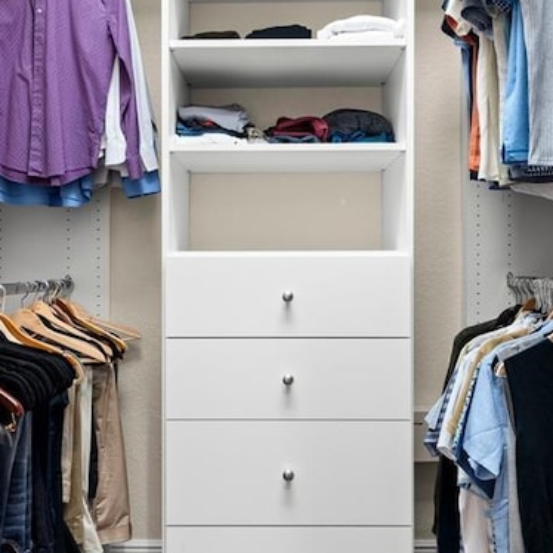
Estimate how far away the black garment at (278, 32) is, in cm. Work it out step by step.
Edge pixels: (248, 33), (312, 33)
Physical size ≈ 18.0 cm
Apparent size = 312 − 248 = 64 px
Focal length ≈ 870 px
Depth = focal length × physical size ÷ apparent size = 870 × 18.0 ÷ 64 = 244.7 cm
